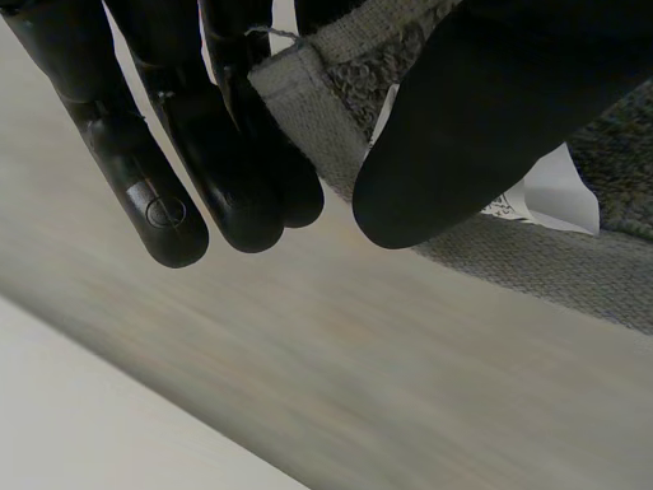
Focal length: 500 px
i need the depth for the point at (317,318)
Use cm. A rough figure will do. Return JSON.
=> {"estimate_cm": 54}
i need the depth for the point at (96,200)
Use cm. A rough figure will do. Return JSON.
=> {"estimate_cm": 60}
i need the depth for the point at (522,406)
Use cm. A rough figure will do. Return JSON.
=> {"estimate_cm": 50}
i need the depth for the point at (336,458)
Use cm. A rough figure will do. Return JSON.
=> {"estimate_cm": 53}
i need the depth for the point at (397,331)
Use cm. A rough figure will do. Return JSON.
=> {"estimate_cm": 52}
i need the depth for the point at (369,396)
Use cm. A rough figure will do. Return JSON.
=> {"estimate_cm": 53}
